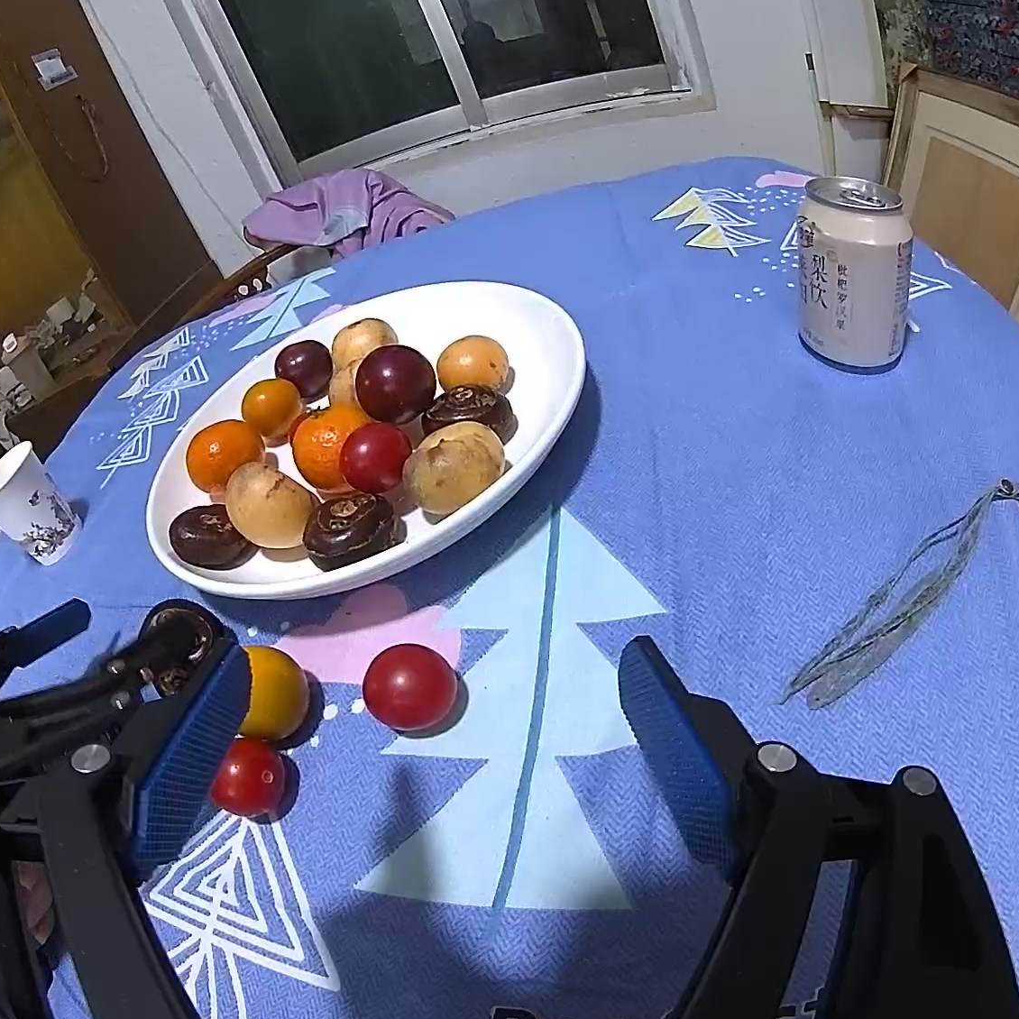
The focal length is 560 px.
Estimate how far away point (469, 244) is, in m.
0.482
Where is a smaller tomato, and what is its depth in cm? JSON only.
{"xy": [250, 776], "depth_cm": 16.9}
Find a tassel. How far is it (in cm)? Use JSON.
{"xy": [895, 605], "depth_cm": 14.4}
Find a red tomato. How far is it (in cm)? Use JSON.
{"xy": [412, 686], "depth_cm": 17.4}
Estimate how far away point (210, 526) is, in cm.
25.5
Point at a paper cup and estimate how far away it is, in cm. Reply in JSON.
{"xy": [24, 506], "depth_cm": 33.7}
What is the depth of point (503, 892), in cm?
13.5
